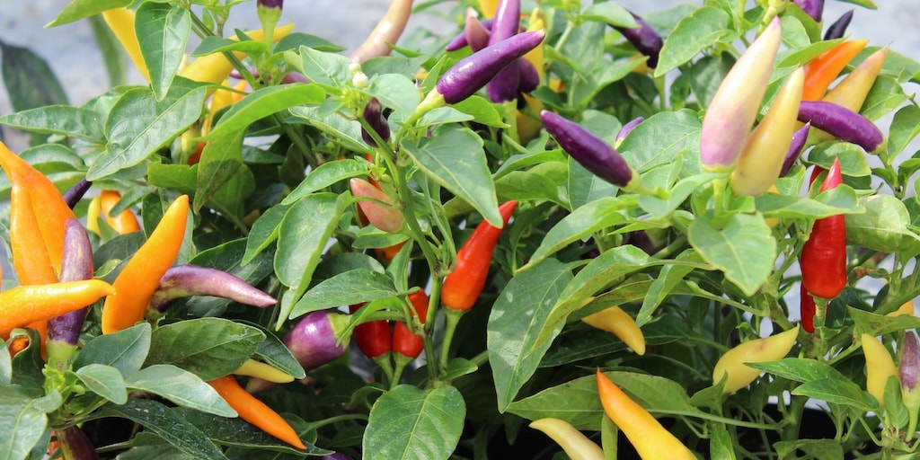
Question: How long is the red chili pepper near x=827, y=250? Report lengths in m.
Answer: 0.046 meters.

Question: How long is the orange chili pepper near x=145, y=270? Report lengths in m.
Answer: 0.053 meters.

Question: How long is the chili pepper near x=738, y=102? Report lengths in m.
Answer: 0.047 meters.

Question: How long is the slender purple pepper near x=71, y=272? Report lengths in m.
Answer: 0.050 meters.

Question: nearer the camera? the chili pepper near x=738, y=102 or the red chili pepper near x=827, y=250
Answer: The chili pepper.

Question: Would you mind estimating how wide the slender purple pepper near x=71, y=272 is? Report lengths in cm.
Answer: 1.4 centimeters.

